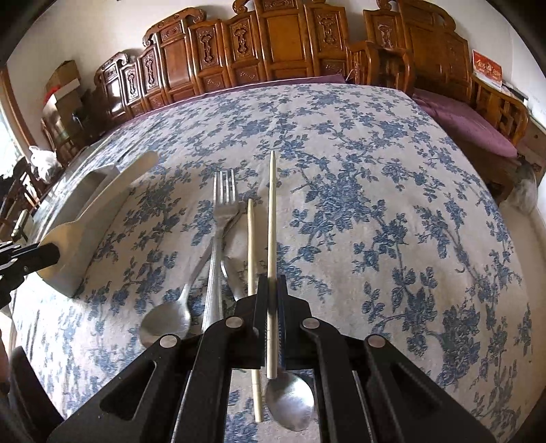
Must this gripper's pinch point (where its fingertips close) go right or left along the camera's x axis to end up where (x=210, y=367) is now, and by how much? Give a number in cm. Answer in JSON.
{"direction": "left", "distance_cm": 2.0}

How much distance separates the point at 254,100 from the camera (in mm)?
423

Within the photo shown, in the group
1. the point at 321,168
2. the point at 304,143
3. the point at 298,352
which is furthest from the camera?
the point at 304,143

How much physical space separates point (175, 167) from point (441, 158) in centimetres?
39.7

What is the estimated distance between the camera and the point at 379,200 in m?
0.186

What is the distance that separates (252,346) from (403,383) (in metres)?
0.057

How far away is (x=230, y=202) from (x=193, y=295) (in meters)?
0.101

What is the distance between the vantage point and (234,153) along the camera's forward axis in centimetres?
27.7

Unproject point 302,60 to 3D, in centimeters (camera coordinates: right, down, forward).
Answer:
(16.6, -90.7, 84.6)

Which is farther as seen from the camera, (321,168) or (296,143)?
(296,143)

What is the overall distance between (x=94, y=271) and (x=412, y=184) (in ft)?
1.290

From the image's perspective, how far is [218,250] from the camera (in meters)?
0.181

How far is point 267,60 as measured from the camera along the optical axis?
2.880 feet

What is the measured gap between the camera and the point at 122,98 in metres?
1.118

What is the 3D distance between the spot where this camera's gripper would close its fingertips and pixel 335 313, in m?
0.048

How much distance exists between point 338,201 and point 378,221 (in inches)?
1.72

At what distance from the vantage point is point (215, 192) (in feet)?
0.748

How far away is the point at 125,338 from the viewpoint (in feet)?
0.451

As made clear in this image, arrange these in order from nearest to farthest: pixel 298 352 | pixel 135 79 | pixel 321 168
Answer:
pixel 298 352 → pixel 321 168 → pixel 135 79

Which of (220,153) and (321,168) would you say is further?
(220,153)

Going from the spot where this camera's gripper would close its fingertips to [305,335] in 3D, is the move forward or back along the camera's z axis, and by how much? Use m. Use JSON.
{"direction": "back", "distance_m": 0.054}

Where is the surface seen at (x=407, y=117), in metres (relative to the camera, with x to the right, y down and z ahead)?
(0.259, -0.216, 0.295)

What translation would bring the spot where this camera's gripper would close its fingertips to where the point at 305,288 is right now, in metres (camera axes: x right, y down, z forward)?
(0.024, 0.006, 0.019)

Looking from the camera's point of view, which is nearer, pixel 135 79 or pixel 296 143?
pixel 296 143

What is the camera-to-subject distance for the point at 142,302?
0.159 metres

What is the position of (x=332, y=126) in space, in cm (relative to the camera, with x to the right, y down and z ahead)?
(9.4, -15.9, 28.7)

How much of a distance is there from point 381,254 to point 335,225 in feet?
0.155
